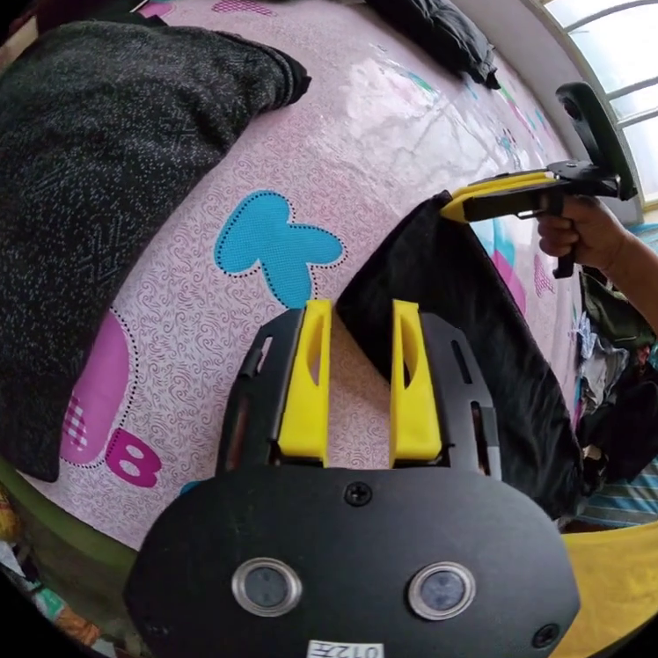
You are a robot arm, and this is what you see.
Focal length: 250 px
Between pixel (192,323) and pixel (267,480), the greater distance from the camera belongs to pixel (192,323).
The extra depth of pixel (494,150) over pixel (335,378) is 15.7 centimetres.
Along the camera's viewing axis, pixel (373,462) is 22.6 centimetres out.
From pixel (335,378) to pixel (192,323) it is 12.4 centimetres.
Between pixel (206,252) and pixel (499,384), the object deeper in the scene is pixel (499,384).
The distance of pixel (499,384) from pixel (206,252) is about 36.9 centimetres.
